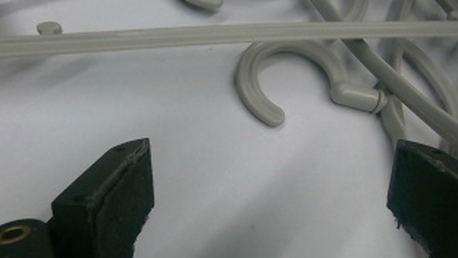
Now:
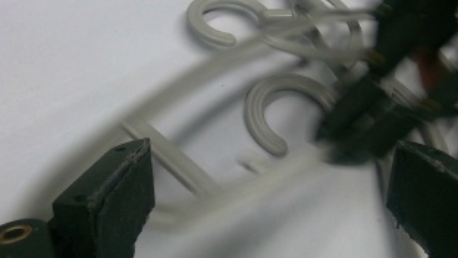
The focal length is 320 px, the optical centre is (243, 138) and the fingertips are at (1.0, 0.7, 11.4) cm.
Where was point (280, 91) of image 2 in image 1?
[275, 55]
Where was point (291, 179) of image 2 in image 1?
[291, 157]
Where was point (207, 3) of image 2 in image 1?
out of view
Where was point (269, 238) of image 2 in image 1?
[266, 219]
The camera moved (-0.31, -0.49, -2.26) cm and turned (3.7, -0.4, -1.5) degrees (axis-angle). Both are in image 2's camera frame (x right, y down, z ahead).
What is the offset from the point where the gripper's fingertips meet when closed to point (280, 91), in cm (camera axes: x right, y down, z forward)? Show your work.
Same point in image 1: (275, 55)
Lens distortion: small
Without the rotation = (275, 55) rotated by (-3.7, 0.4, 1.5) degrees = (279, 78)
Parallax in y = 78 − 91 = -13 px
Pixels from centre = 78 − 138 = -60 px
Depth = (focal length × move down − pixels from centre × move ahead) / parallax = (320 × (-0.49) − (-60) × (-2.26)) / (-13) = (-156.8 − 135.6) / (-13) = -292.4 / (-13) = 22.5 cm
Right of the camera = (x − centre x) × depth / focal length = (280 − 243) × 22.5 / 320 = 2.6 cm
Down from the camera = (y − centre y) × depth / focal length = (91 − 138) × 22.5 / 320 = -3.3 cm
Offset = (right, down, depth) − fingertips = (2.6, -3.3, 22.5) − (1.0, 0.7, 11.4) = (1.6, -4.0, 11.1) cm
Between the fingers? no
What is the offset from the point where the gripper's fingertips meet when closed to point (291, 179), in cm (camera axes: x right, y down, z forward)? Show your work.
Same point in image 1: (291, 157)
Lens distortion: small
Without the rotation = (291, 157) rotated by (-3.7, 0.4, 1.5) degrees = (293, 179)
Parallax in x = 293 − 291 = 2 px, too small to triangulate
Depth ≈ 18.5 cm
Right of the camera = (x − centre x) × depth / focal length = (291 − 243) × 18.5 / 320 = 2.8 cm
Down from the camera = (y − centre y) × depth / focal length = (179 − 138) × 18.5 / 320 = 2.4 cm
Offset = (right, down, depth) − fingertips = (2.8, 2.4, 18.5) − (1.0, 0.7, 11.4) = (1.8, 1.7, 7.1) cm
Between the fingers? no
